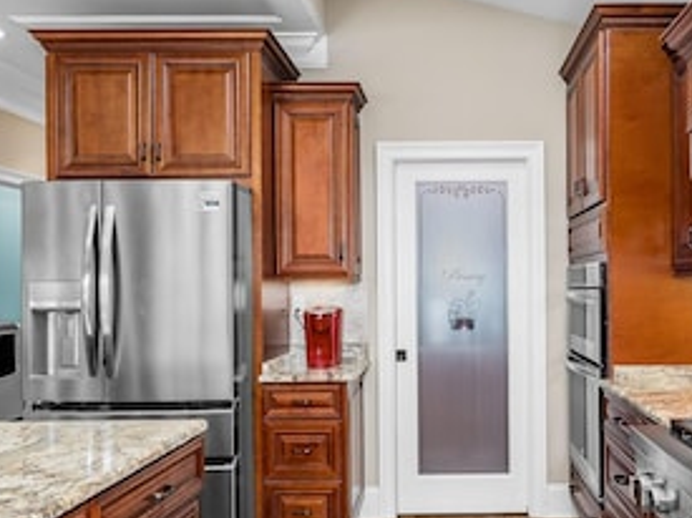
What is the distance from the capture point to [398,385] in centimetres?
458

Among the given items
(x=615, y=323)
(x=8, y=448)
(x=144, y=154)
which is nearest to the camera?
(x=8, y=448)

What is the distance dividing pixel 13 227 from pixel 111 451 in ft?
13.6

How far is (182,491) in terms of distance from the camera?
2.35 meters

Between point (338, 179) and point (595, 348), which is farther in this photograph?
point (338, 179)

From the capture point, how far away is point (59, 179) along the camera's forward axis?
393 centimetres

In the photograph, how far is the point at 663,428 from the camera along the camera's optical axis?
2.32m

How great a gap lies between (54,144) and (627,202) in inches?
99.5

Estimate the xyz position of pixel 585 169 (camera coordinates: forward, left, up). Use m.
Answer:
(3.80, -1.12, 0.41)

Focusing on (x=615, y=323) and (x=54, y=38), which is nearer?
(x=615, y=323)

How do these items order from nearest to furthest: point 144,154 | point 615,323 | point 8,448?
point 8,448
point 615,323
point 144,154

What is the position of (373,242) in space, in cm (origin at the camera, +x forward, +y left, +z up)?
(462, -17, 8)

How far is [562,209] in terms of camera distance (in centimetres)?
446

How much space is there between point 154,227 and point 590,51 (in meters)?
2.02

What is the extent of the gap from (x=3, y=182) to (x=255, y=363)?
277cm

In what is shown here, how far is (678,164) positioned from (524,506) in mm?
2212

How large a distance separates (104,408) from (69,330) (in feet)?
1.19

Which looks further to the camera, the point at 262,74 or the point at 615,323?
the point at 262,74

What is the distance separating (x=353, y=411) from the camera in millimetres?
4103

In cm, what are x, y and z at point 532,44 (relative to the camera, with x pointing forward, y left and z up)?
(455, -103, 117)

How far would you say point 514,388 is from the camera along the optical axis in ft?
14.9

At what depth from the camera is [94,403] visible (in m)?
3.65

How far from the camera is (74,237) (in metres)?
3.68
